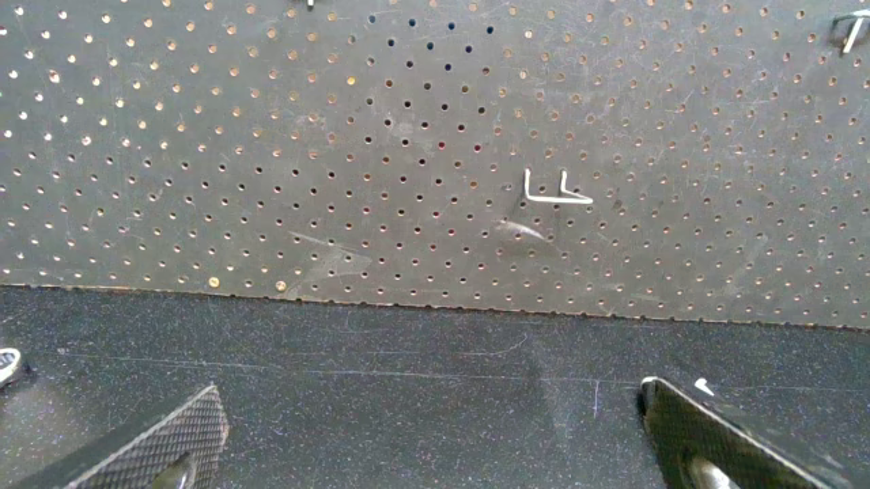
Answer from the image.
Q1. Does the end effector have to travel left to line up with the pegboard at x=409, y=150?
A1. yes

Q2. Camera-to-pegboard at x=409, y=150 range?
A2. Close to 31.5 centimetres.

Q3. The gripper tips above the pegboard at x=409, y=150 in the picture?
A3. No.

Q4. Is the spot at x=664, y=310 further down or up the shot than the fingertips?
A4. The spot at x=664, y=310 is further up in the shot.

